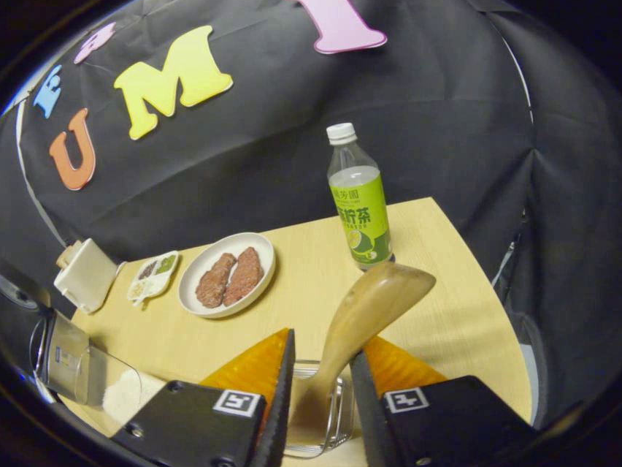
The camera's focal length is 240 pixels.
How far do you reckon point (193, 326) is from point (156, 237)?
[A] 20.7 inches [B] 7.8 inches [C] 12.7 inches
[A] 20.7 inches
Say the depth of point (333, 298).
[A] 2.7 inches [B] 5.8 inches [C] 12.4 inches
[C] 12.4 inches
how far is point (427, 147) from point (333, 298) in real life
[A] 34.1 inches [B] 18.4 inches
[B] 18.4 inches
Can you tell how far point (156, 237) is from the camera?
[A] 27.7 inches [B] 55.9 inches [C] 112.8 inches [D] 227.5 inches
[A] 27.7 inches
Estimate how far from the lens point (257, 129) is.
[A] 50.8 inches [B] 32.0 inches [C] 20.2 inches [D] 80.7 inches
[C] 20.2 inches
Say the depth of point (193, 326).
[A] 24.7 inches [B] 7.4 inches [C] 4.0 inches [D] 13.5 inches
[D] 13.5 inches
